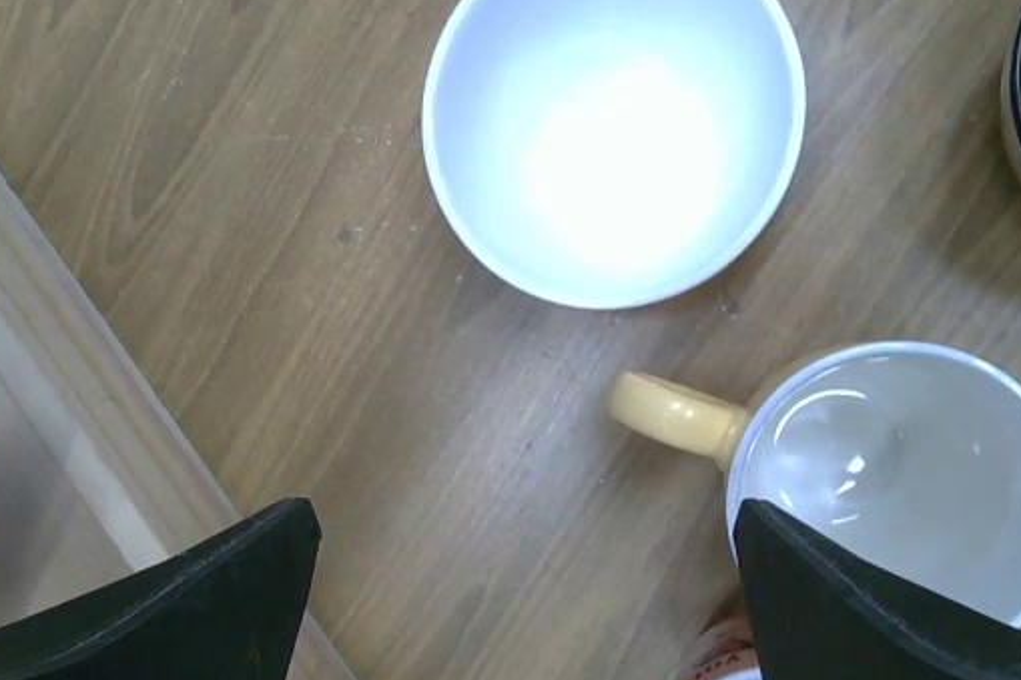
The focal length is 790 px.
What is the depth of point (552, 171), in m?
0.284
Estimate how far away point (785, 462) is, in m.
0.285
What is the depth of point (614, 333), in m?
0.300
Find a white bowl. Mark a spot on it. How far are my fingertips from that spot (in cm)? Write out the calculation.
Where the fingertips would meet: at (523, 516), depth ≈ 14.9 cm
White bowl: at (616, 97), depth ≈ 27.8 cm
Forward = object depth − fingertip depth = 27.8 − 14.9 = 12.9 cm
Right of the fingertips ≈ 2.8 cm
Down from the fingertips ≈ -13.2 cm
Straight-line distance = √(forward² + right² + down²) = √(12.9² + 2.8² + (-13.2)²) = 18.7 cm
